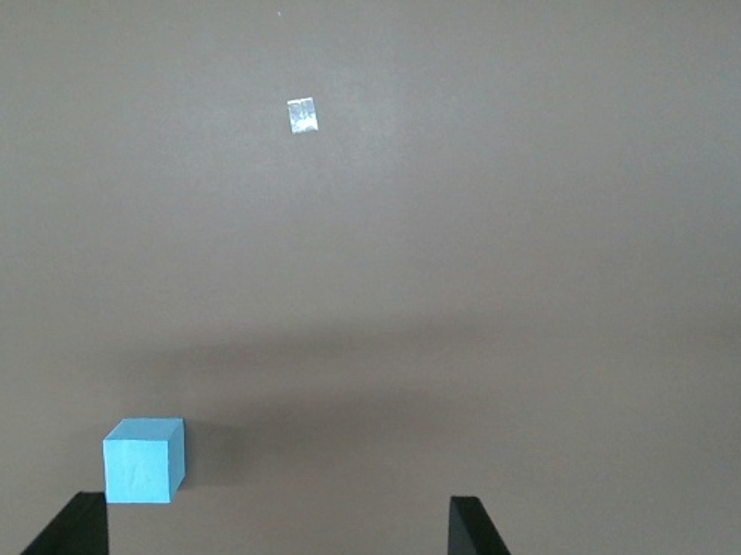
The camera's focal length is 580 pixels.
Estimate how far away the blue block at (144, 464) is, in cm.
54.5
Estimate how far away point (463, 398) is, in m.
0.581
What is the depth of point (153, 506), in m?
0.599
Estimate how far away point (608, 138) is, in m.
0.541
